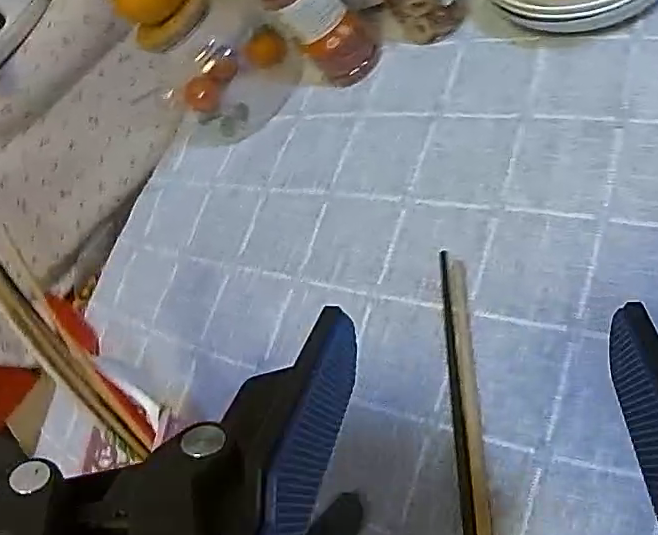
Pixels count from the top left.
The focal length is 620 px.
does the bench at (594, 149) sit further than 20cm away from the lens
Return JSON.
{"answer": true}

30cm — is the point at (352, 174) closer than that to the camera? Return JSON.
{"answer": false}

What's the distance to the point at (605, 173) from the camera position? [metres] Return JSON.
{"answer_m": 0.349}

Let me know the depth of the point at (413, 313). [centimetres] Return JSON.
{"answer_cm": 39.1}

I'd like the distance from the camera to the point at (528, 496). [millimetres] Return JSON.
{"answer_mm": 306}

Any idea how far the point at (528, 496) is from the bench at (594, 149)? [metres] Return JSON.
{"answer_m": 0.219}

